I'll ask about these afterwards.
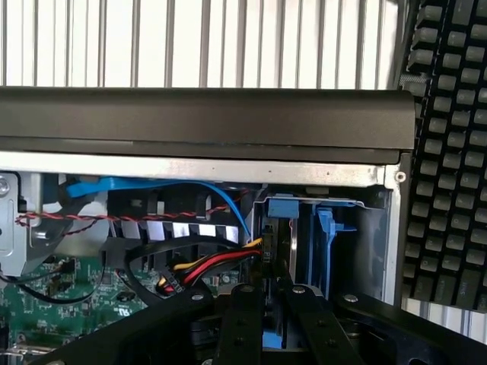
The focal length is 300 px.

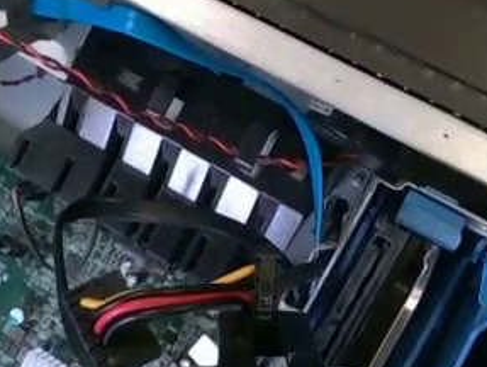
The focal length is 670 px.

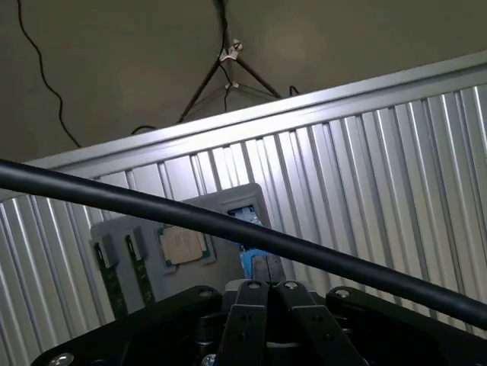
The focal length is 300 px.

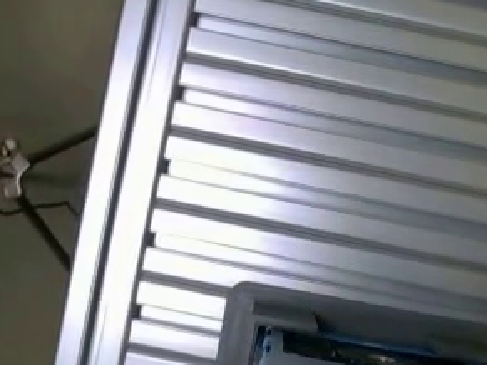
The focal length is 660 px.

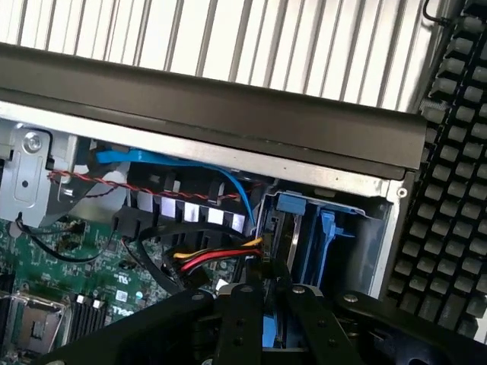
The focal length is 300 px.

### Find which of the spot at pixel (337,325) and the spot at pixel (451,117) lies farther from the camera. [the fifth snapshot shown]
The spot at pixel (451,117).

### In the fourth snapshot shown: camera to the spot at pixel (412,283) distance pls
Approx. 34.9 cm.

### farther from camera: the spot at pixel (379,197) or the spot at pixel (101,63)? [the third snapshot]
The spot at pixel (101,63).

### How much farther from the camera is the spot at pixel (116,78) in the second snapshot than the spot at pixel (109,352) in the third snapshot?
17.3 cm.

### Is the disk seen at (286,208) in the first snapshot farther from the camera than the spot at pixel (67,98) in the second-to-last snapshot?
No.

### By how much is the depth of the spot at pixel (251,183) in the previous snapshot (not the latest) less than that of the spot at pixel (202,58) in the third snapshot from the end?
80.5 cm.

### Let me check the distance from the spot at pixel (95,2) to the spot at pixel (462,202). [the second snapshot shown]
Approx. 11.3 cm.

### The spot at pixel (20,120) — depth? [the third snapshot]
Approx. 116.3 cm.

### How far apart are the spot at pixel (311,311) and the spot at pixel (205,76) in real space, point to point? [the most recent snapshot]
Approx. 31.3 cm.

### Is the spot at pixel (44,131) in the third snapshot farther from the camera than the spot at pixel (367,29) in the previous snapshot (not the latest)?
Yes.

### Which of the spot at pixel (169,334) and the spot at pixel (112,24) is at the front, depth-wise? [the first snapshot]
The spot at pixel (169,334).

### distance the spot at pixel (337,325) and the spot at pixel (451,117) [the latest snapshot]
Approx. 27.9 cm.

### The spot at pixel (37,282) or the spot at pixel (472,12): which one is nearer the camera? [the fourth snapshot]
The spot at pixel (472,12).

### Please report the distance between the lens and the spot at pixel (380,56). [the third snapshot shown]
Approx. 117.7 cm.

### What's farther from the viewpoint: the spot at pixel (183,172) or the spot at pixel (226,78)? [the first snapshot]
The spot at pixel (226,78).

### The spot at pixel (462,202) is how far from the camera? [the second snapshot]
Approx. 17.8 cm.

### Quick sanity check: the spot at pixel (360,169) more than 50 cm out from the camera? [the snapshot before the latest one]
No.

